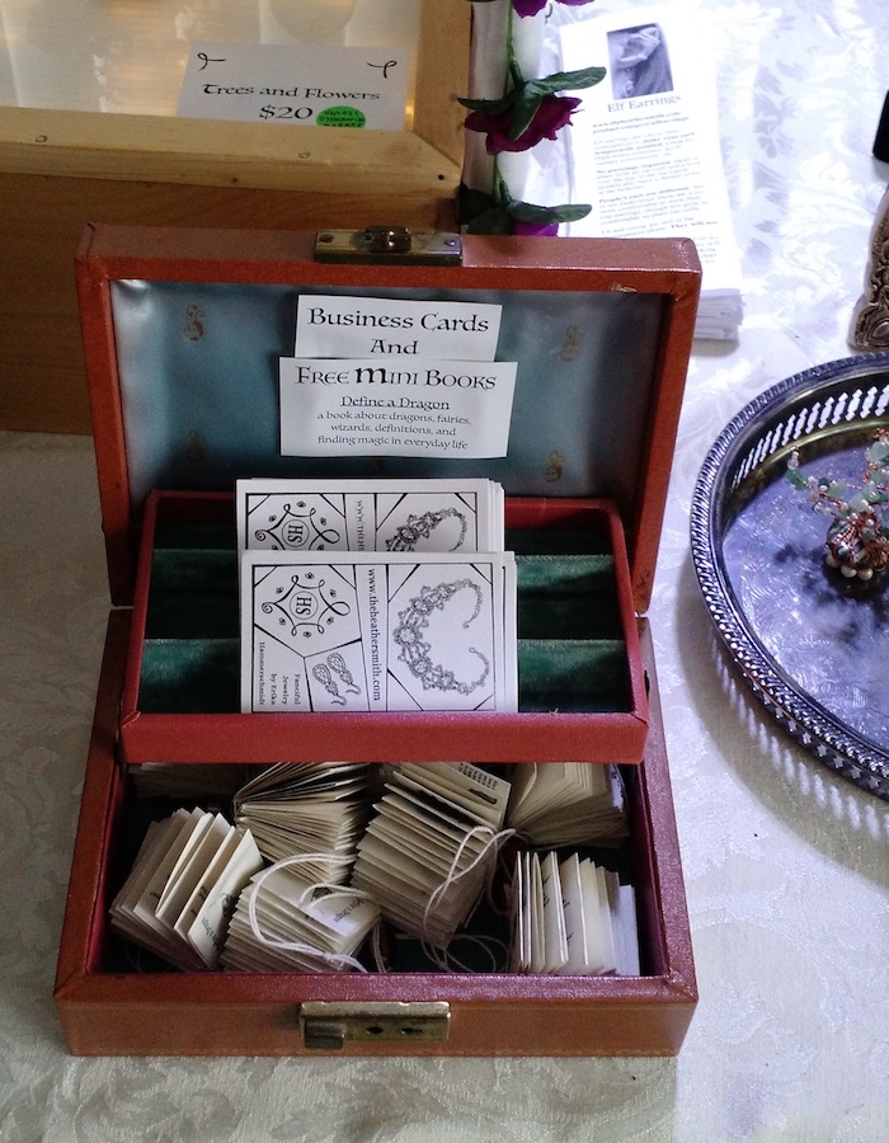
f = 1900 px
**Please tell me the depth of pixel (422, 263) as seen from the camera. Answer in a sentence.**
The depth is 60.2 centimetres.

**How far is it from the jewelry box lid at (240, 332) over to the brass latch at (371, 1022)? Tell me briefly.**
Straight line: 22.7 centimetres.

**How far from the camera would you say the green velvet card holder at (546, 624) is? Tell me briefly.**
Somewhere near 65.6 centimetres.

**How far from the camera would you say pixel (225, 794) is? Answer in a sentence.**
Its depth is about 66.2 centimetres.

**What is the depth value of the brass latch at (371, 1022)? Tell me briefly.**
58.5 centimetres from the camera.

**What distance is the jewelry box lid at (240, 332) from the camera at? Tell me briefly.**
63.0 centimetres or so.

